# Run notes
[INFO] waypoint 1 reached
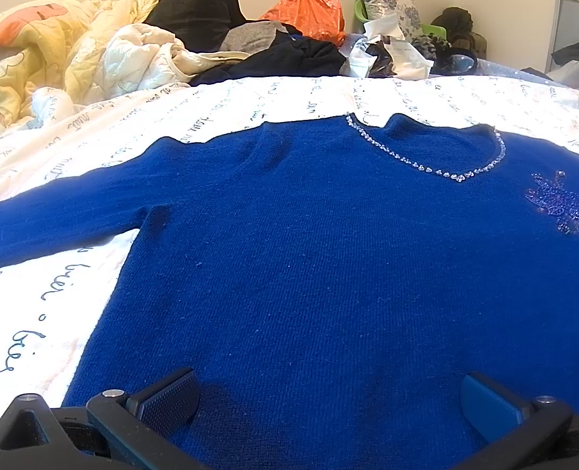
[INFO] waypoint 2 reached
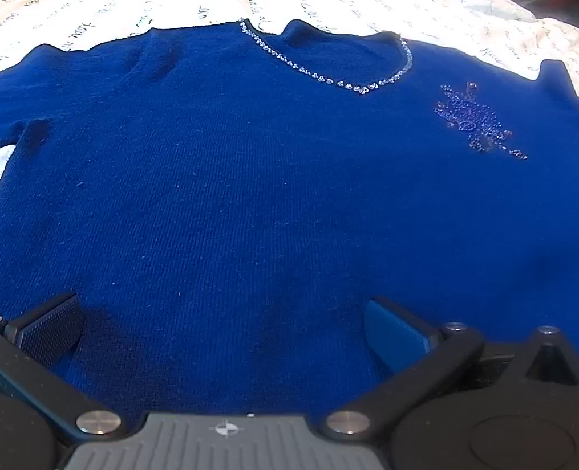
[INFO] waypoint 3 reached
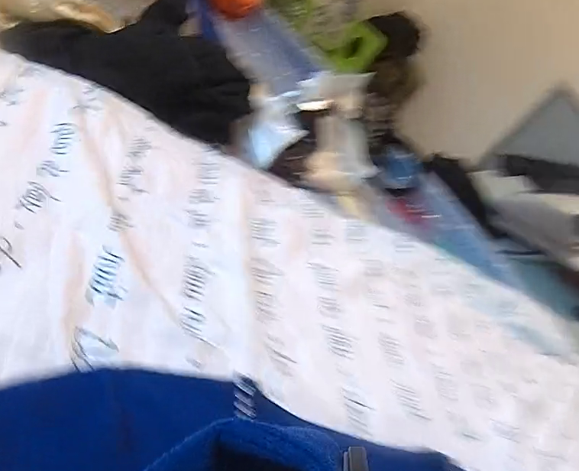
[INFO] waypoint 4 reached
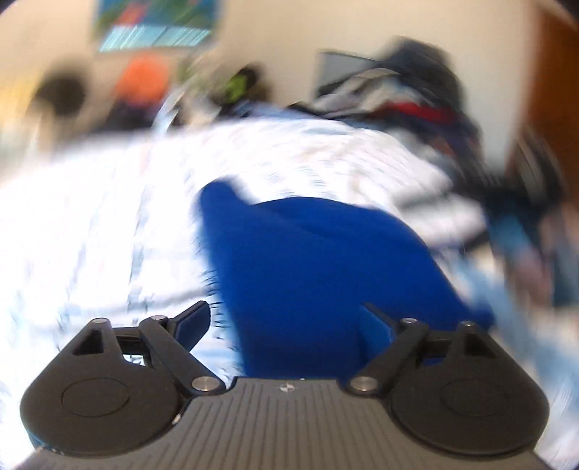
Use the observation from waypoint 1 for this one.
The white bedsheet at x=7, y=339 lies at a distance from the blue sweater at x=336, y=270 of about 18 centimetres.
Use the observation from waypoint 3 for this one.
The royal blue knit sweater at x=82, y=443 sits 24 centimetres from the camera.
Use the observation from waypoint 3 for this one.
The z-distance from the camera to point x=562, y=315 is 164 centimetres.
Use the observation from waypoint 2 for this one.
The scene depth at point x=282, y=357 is 14 centimetres.
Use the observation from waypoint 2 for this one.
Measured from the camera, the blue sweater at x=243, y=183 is 20 centimetres away.
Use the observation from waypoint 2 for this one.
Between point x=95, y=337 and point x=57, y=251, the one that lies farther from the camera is point x=57, y=251.
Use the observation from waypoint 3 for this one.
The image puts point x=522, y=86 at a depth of 239 centimetres.
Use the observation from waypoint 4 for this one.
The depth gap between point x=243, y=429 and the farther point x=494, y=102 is 127 centimetres.
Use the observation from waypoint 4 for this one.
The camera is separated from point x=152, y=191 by 35 centimetres.
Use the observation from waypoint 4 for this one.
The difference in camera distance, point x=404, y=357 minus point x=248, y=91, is -223 centimetres.
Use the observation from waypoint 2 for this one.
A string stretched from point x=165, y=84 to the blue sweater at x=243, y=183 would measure 13 centimetres.
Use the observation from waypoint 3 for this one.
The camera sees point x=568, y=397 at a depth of 69 centimetres.
